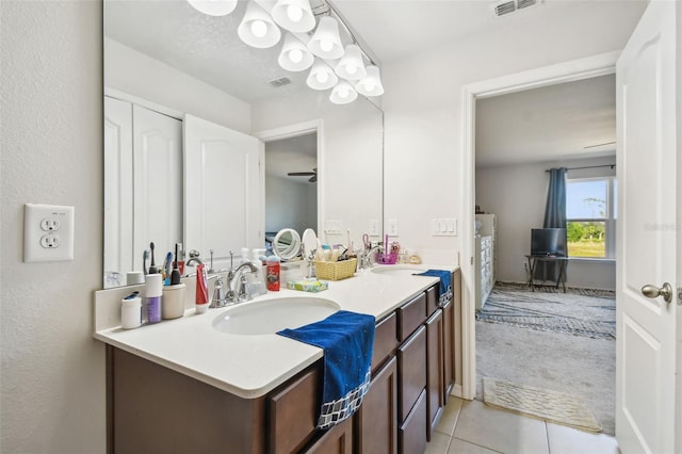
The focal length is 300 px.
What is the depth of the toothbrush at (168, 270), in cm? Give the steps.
Edges: (169, 251), (166, 285)
True span parallel to the image plane ≈ 10.8 cm
Span in the image = √((169 - 166)² + (285 - 251)²) = 34 px
Depth = focal length · true span / span in the image = 300 · 10.8 / 34 = 95.3 cm
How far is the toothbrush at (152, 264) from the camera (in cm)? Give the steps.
Edges: (153, 241), (152, 274)
True span parallel to the image plane ≈ 9.7 cm
Span in the image = √((153 - 152)² + (274 - 241)²) = 33 px
Depth = focal length · true span / span in the image = 300 · 9.7 / 33 = 88.2 cm
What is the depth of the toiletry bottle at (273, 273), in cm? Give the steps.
Edges: (273, 255), (273, 291)
True span parallel to the image plane ≈ 15.5 cm
Span in the image = 291 - 255 = 36 px
Depth = focal length · true span / span in the image = 300 · 15.5 / 36 = 129.2 cm
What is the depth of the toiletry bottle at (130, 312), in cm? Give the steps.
Edges: (133, 292), (133, 328)
True span parallel to the image plane ≈ 10.2 cm
Span in the image = 328 - 292 = 36 px
Depth = focal length · true span / span in the image = 300 · 10.2 / 36 = 85.0 cm
